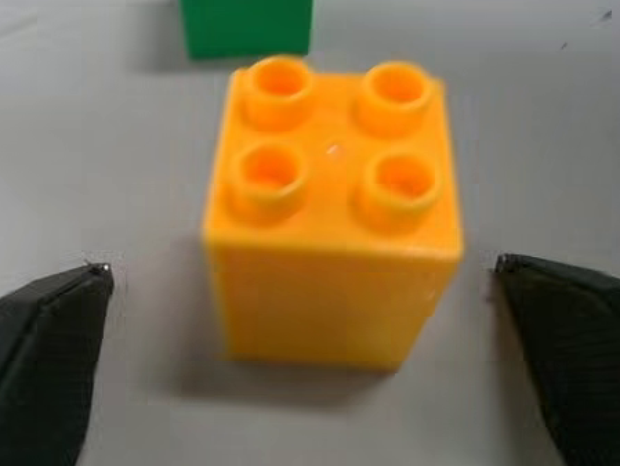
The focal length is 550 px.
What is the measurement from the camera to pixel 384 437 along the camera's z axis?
0.286ft

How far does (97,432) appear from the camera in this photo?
3.29 inches

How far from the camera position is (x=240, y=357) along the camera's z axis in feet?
0.303

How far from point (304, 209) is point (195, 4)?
7.6cm

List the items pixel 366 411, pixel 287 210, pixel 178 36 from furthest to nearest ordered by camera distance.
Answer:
pixel 178 36, pixel 366 411, pixel 287 210

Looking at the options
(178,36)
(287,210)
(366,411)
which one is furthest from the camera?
(178,36)

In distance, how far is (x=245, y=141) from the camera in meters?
0.077

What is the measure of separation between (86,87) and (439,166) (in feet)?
0.306

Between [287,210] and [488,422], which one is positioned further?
[488,422]

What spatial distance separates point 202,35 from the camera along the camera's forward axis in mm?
130

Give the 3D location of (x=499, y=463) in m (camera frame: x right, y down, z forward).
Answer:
(0.030, 0.036, 0.086)

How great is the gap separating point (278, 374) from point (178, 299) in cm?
2.3

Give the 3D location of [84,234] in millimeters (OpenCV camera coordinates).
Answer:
(-44, 0, 103)

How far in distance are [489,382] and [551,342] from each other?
15 millimetres

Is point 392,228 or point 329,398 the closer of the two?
point 392,228

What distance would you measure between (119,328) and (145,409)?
0.016 meters

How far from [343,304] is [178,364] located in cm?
3.3

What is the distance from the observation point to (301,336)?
84mm

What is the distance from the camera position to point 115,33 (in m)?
0.141

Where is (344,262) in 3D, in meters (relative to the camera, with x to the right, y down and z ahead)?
(0.004, 0.004, 0.071)

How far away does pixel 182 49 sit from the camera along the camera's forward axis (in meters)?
0.138

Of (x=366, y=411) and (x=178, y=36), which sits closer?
(x=366, y=411)

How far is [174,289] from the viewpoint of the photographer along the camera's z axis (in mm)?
98
